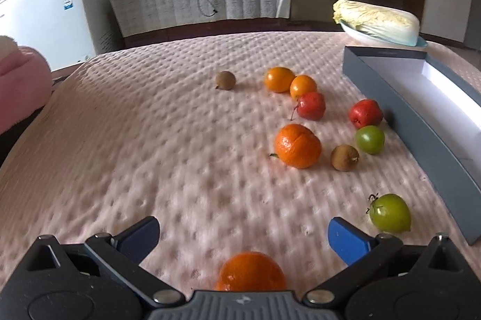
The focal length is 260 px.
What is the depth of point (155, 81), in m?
0.35
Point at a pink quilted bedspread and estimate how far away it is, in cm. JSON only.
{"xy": [137, 136], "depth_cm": 26.4}
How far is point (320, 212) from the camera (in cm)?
18.7
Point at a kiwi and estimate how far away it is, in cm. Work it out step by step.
Pixel: (344, 158)
Edges: (341, 171), (348, 144)
Apparent size = sqrt((348 - 341)**2 + (171 - 144)**2) = 28 px
True size ~ 2.3 cm
Depth = focal length * true size / apparent size = 260 * 2.3 / 28 = 21.4 cm
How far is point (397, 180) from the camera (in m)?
0.20
